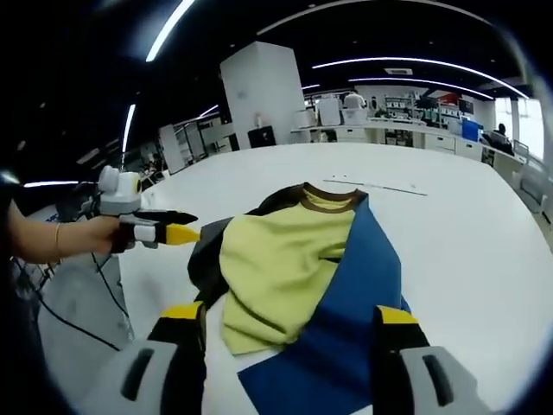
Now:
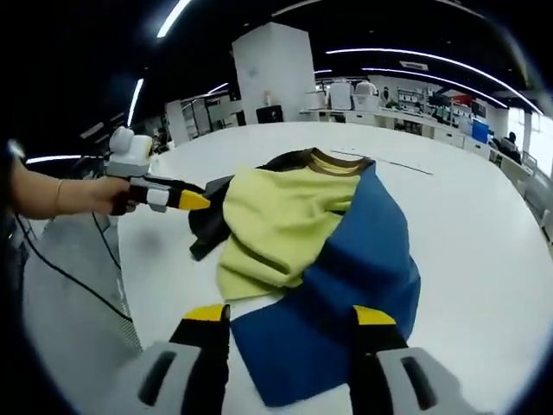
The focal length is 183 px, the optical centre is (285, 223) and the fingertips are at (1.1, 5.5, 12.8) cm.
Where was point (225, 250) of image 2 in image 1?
[226, 307]
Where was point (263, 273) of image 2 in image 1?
[263, 333]
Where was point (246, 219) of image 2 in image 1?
[243, 275]
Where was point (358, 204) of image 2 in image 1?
[351, 250]
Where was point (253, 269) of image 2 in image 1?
[254, 329]
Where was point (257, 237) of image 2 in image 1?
[255, 296]
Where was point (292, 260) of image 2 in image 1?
[289, 320]
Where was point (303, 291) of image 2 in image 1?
[301, 348]
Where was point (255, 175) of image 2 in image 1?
[249, 223]
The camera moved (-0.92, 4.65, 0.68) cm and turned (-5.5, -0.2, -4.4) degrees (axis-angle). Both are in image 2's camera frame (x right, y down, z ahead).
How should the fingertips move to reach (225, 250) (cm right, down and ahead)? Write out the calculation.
Same point in image 1: (226, 307)
Lens distortion: too large to triangulate
Depth: about 20.1 cm
Right of the camera: about -7.0 cm
Down from the camera: about 3.1 cm
Offset = (right, down, depth) - fingertips = (-7.0, 3.1, 20.1) - (1.1, 5.5, 12.8) = (-8.1, -2.4, 7.3) cm
Would closing now pinch that exact spot? no
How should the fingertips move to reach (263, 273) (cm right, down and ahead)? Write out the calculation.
Same point in image 1: (263, 333)
Lens distortion: too large to triangulate
Depth: about 16.5 cm
Right of the camera: about -2.1 cm
Down from the camera: about 4.7 cm
Offset = (right, down, depth) - fingertips = (-2.1, 4.7, 16.5) - (1.1, 5.5, 12.8) = (-3.2, -0.8, 3.7) cm
Would closing now pinch that exact spot? no
